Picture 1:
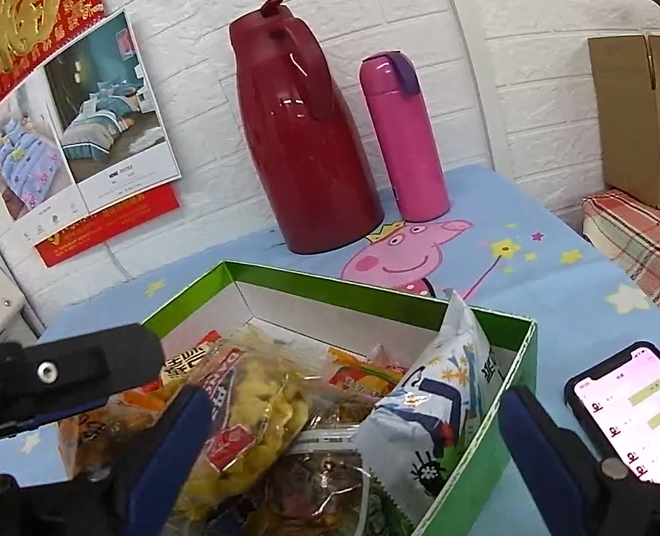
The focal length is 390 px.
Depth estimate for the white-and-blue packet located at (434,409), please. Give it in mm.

128

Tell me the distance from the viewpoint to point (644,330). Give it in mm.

190

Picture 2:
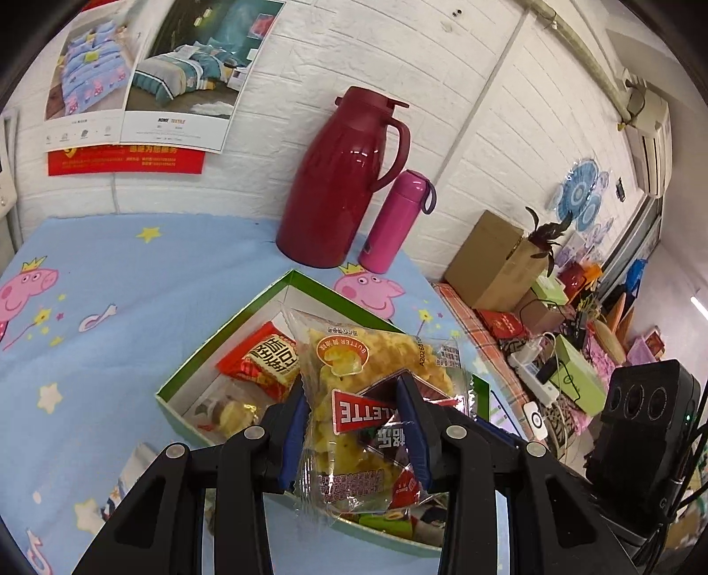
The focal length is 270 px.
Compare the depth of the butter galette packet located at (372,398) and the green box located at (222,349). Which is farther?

green box

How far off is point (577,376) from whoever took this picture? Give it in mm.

574

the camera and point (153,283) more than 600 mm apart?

nope

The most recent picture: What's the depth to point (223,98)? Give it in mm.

277

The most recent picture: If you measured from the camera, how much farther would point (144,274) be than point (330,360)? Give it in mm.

174

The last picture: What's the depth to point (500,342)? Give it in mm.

642

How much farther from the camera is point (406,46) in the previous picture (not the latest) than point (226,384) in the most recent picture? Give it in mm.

246

